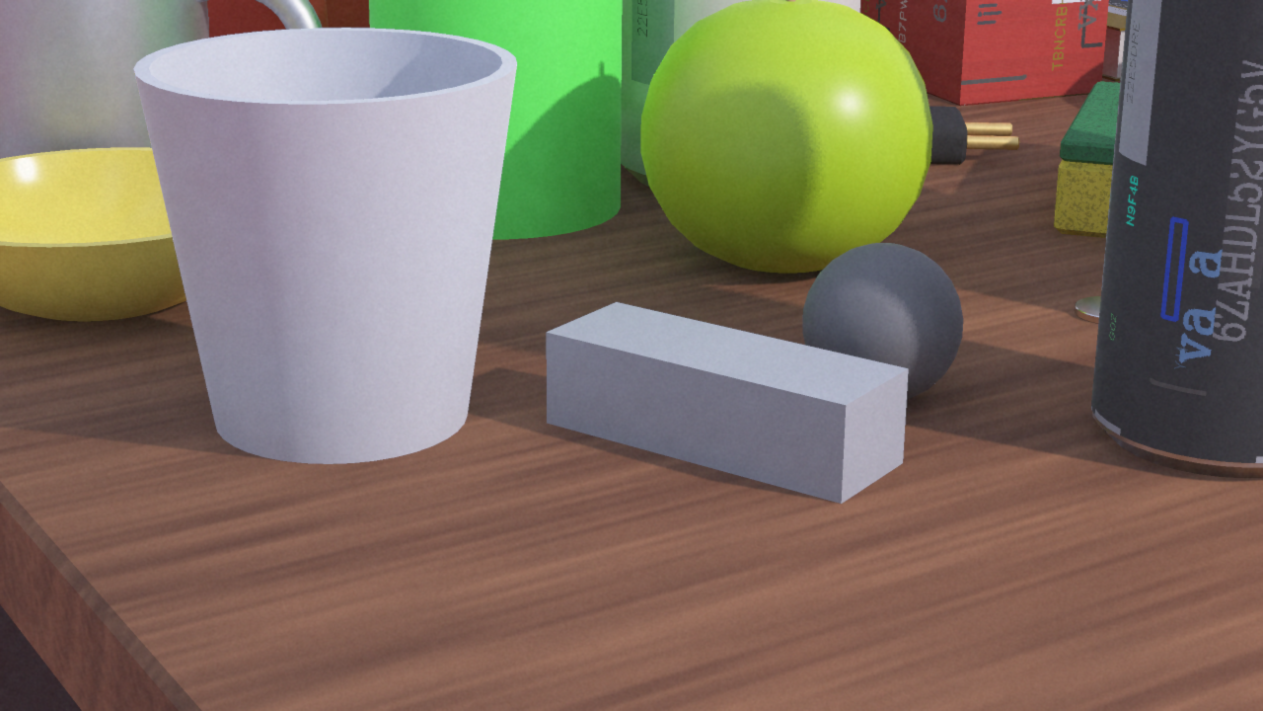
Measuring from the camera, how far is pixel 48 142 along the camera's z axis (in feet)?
1.851

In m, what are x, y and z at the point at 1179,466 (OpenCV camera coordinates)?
(0.113, 0.023, 0.420)

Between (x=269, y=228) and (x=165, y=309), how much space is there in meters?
0.128

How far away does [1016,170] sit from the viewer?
25.80 inches

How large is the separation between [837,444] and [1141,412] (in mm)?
67

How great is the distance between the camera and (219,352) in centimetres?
41.8

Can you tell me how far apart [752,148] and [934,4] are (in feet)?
0.871

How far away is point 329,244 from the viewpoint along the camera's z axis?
1.304 ft

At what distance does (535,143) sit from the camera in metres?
0.569

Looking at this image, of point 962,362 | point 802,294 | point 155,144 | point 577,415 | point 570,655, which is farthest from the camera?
point 802,294

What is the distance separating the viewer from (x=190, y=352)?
1.590ft

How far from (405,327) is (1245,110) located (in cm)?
16.9

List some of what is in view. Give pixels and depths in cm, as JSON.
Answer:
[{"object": "bowl", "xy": [86, 213], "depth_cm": 55.3}, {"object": "block", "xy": [728, 399], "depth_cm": 41.3}]

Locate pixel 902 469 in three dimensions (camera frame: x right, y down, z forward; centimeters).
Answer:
(5.6, 2.3, 42.1)

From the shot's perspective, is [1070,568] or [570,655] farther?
[1070,568]

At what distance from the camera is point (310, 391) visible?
1.354ft

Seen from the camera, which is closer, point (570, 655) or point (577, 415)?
point (570, 655)

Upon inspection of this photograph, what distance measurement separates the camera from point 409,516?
396 mm
